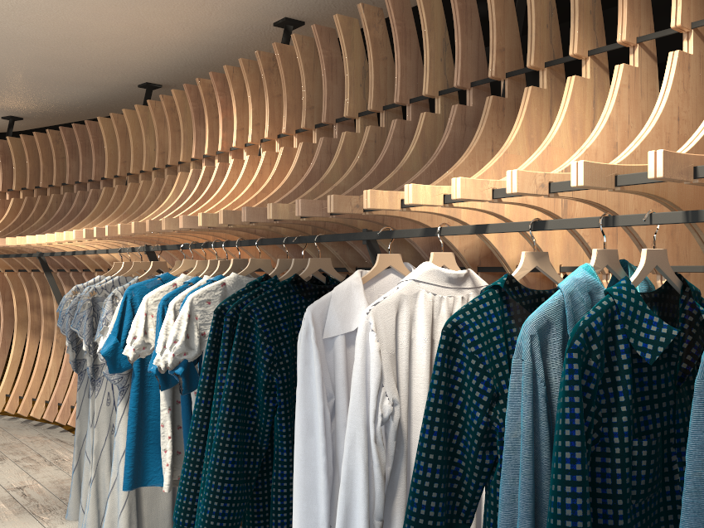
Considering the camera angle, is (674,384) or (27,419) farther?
(27,419)

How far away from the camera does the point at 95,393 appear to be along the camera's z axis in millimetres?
3747

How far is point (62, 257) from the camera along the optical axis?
5.97 m

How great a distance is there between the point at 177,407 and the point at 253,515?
82cm

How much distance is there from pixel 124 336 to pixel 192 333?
0.58 meters

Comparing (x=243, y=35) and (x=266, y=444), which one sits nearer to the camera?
(x=266, y=444)

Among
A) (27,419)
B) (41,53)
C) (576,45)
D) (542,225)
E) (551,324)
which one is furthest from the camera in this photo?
(27,419)

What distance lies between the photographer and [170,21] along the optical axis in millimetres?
4377

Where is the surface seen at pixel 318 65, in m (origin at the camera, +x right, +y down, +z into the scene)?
(-0.17, -1.03, 3.82)

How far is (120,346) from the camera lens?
10.3 ft

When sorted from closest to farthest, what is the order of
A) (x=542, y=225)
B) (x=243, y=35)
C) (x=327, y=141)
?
1. (x=542, y=225)
2. (x=327, y=141)
3. (x=243, y=35)

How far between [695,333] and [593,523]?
47 cm

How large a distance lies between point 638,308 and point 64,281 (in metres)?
5.57

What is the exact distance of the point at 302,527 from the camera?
2078mm

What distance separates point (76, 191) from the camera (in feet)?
20.6

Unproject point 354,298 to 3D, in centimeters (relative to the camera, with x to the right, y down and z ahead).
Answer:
(1, 10, 217)

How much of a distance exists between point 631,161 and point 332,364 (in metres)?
1.02

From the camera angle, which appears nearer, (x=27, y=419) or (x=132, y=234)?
(x=132, y=234)

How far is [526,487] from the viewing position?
1.46 meters

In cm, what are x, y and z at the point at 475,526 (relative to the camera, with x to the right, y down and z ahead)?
(37, 79, 220)

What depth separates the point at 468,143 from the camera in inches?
115

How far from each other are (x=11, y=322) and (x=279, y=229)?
465cm

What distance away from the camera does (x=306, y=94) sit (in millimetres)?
3771
